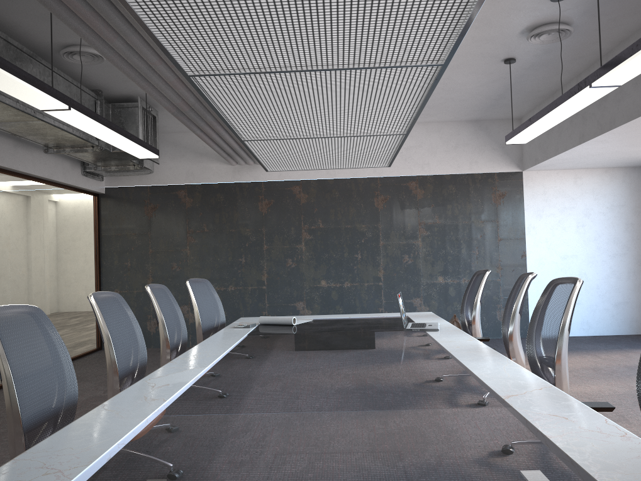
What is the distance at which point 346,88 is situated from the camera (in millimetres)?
3272

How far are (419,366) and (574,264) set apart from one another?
652cm

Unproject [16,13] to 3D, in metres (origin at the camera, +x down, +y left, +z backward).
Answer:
(-1.81, 2.43, -4.45)

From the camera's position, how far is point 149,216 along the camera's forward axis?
8.73 metres

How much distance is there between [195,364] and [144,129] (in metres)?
4.61

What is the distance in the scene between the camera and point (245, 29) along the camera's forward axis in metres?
2.39

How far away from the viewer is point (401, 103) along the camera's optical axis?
364 cm

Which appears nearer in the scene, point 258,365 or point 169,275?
point 258,365

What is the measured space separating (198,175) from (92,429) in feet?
23.1

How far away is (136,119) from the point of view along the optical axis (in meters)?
6.72

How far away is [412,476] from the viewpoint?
146 cm

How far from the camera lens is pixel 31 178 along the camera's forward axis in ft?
22.5

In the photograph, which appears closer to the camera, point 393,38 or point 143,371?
point 393,38

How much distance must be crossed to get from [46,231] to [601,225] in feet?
26.0

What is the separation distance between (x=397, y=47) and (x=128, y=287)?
7124mm

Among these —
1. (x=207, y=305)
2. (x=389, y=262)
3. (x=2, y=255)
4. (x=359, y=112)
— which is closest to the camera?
(x=359, y=112)

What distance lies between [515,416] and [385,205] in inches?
266

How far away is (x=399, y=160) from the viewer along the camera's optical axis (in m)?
8.62

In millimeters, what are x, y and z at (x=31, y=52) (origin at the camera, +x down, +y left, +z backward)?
(-1683, 2589, -4993)

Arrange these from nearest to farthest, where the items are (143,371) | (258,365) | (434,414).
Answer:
(434,414) → (258,365) → (143,371)

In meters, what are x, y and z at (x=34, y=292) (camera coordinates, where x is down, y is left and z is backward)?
(0.64, 3.53, -6.88)

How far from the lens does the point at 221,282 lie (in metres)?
8.67

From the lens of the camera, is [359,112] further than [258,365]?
Yes
